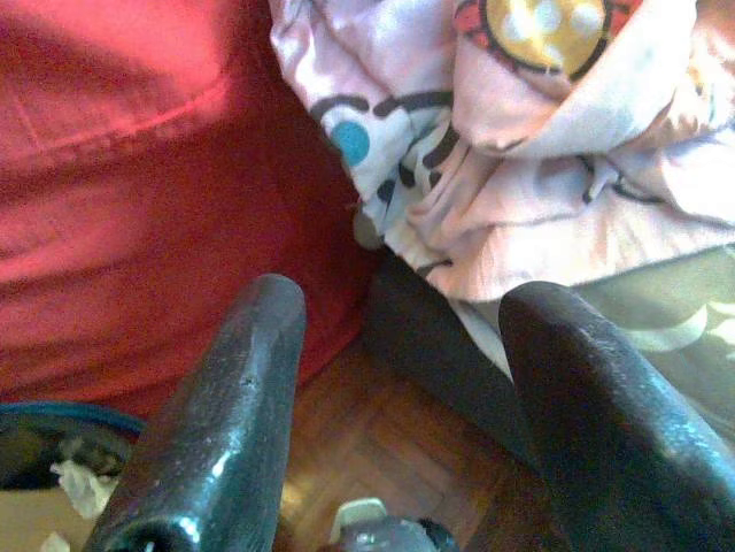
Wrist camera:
Which is farther from the spot the photo was taken from, the surface at 295,485 or the surface at 90,445?
The surface at 295,485 lies farther out.
How far is the surface at 401,52 from where the picture was taken? No need to be exact.
It's roughly 10 inches from the lens.
In the actual world, the surface at 295,485 is how far from the surface at 86,192? No need to be exact.
17 inches or so.
